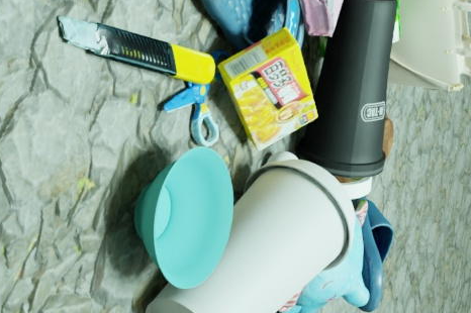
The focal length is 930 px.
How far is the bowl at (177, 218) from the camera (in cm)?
80.7
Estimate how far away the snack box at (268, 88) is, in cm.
92.0
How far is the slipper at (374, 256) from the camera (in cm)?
126.2
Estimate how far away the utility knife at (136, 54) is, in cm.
74.7
